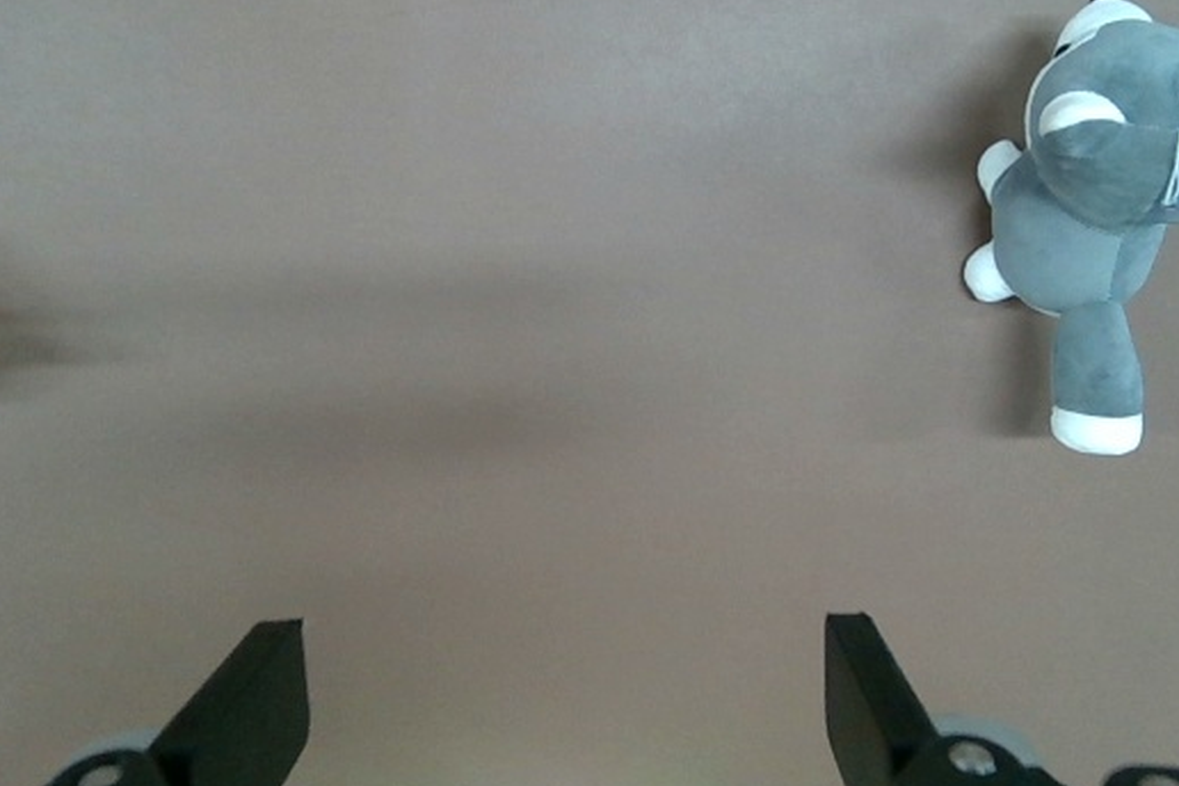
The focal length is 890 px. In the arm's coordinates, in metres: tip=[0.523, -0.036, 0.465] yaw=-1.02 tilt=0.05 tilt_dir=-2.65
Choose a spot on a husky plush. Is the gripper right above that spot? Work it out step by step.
Husky plush: pixel (1145, 117)
Where the gripper would land: (604, 284)
Offset right in the picture ~ 0.287 m
Offset up in the picture ~ 0.106 m
Picture right, in the arm's axes = (cos(yaw), sin(yaw)) = (cos(-1.02), sin(-1.02)) = (0.523, -0.852)
Picture up, in the arm's axes = (-sin(yaw), cos(yaw)) = (0.852, 0.523)
Move = offset right * picture right + offset up * picture up = 0.287 * (0.523, -0.852) + 0.106 * (0.852, 0.523) = (0.240, -0.189) m
Goal = tip + move = (0.523, -0.036) + (0.240, -0.189) = (0.763, -0.225) m
Length of the move = sqrt(0.240**2 + (-0.189)**2) = 0.305 m
Lined up (within 0.02 m)? 0.305 >= 0.02, so no
